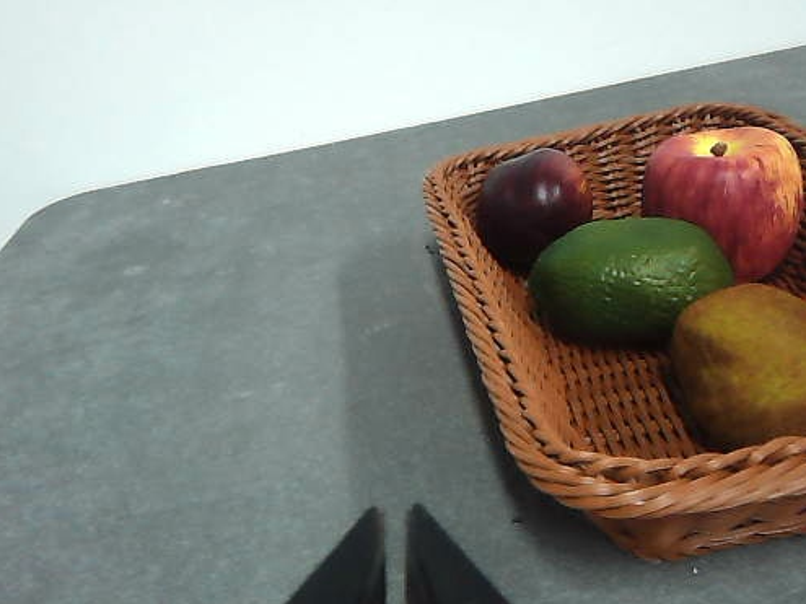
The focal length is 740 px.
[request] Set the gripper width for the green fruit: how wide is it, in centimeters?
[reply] My estimate is 5.6 centimeters.
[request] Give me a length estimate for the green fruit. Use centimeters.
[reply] Around 8.7 centimeters long.
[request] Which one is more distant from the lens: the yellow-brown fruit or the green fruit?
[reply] The green fruit.
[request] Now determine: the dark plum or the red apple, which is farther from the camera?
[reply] The dark plum.
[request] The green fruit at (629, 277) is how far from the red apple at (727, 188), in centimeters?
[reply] It comes to 6.6 centimeters.
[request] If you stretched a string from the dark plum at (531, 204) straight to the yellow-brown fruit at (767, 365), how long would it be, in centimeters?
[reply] Close to 16.4 centimeters.
